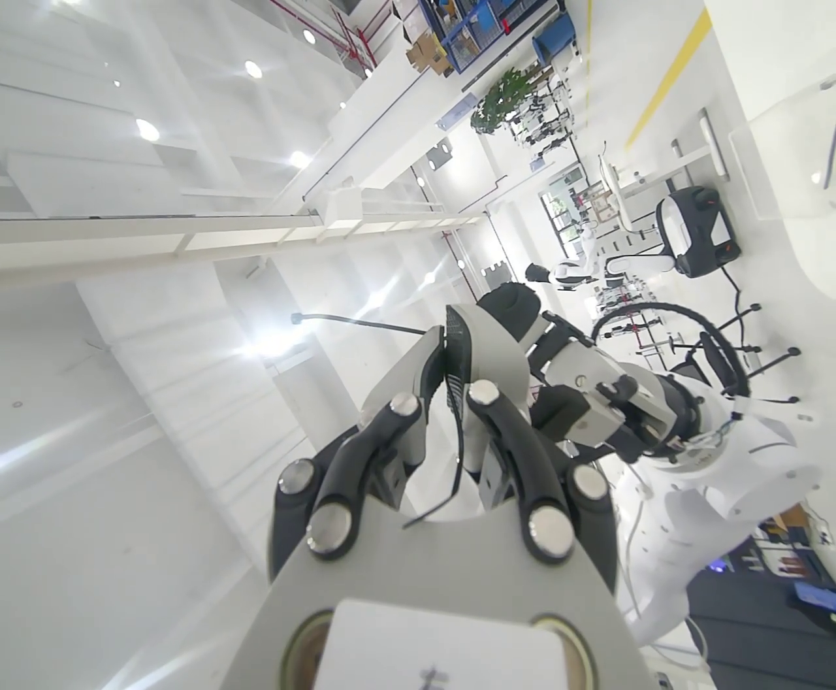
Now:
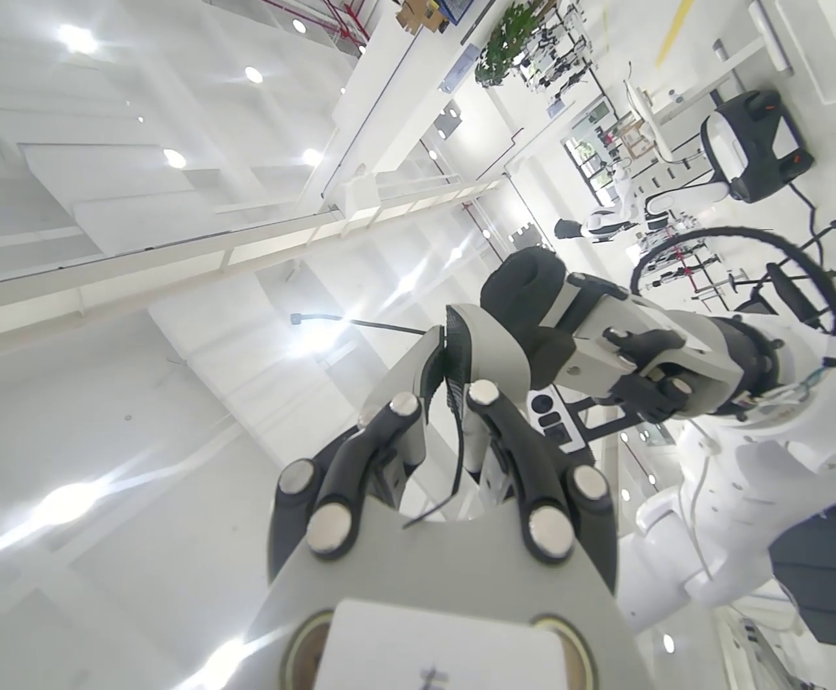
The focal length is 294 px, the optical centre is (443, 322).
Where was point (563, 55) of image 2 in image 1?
[549, 121]
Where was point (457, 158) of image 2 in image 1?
[443, 189]
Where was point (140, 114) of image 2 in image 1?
[117, 77]
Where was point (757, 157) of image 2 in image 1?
[698, 241]
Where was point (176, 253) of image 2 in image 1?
[126, 228]
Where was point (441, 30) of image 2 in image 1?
[446, 75]
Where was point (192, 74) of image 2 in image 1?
[188, 53]
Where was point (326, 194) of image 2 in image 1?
[307, 198]
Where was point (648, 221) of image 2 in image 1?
[606, 278]
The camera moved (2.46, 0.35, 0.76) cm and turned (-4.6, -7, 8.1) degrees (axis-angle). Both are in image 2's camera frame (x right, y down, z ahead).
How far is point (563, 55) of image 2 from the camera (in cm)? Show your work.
Same point in image 1: (549, 121)
Lens distortion: small
With the camera's turn undone = (549, 121) rotated by (4.6, 7, -8.1) degrees = (565, 55)
Parallax in x = 565 − 563 = 2 px, too small to triangulate
Depth ≈ 646.6 cm
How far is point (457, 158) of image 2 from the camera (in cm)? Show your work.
Same point in image 1: (443, 189)
Lens distortion: small
With the camera's turn undone = (443, 189) rotated by (4.6, 7, -8.1) degrees = (458, 158)
Parallax in x = 458 − 457 = 1 px, too small to triangulate
Depth ≈ 941.1 cm
